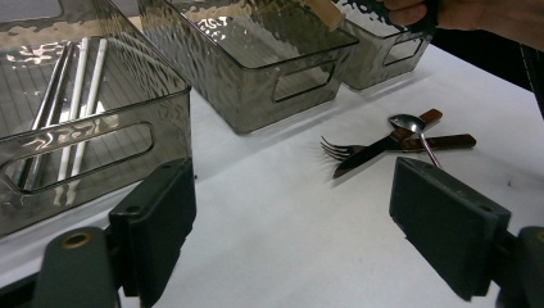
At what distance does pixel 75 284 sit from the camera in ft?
0.164

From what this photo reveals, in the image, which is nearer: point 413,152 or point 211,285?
point 211,285

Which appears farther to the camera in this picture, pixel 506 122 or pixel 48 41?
pixel 506 122

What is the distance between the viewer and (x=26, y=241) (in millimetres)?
183

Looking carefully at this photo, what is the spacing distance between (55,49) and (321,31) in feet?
1.057

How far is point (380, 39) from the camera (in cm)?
32.0

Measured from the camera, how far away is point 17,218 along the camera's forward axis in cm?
17.7

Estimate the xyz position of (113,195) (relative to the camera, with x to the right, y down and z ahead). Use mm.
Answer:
(-123, 32, 215)

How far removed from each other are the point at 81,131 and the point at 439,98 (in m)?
0.427

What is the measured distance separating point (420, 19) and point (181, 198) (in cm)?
25.6

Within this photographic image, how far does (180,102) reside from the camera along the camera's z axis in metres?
0.198

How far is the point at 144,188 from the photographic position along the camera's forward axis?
0.076 meters

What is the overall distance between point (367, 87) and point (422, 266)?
24.7cm

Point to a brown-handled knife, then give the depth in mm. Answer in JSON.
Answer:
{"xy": [385, 145], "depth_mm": 295}

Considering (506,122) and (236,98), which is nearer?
(236,98)

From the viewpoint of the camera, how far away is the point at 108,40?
0.354 m

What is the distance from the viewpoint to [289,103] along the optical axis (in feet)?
0.962

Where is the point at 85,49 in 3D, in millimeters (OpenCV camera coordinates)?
(-231, -129, 341)
